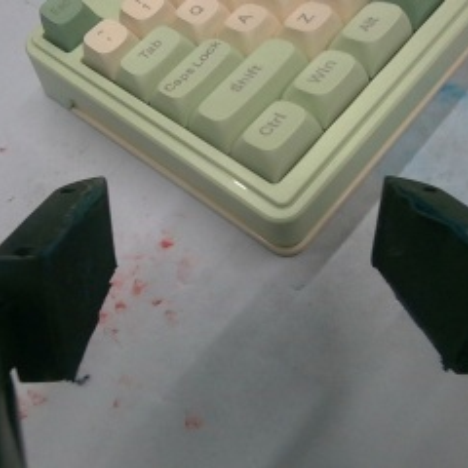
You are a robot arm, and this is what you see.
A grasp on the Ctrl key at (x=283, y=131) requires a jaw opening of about 22 mm.
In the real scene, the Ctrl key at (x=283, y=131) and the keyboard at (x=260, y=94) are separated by 17 mm, point to point.
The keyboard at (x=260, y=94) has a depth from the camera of 128 mm.
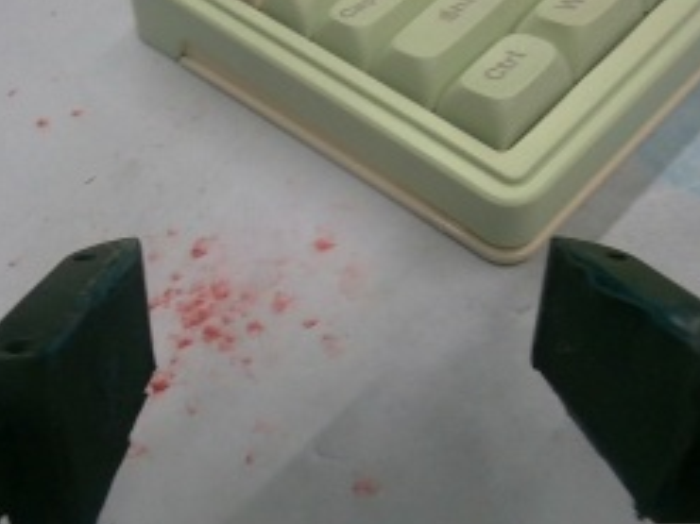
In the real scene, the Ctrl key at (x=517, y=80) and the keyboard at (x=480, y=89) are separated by 7 mm, point to point.
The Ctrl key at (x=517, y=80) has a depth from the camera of 118 mm.
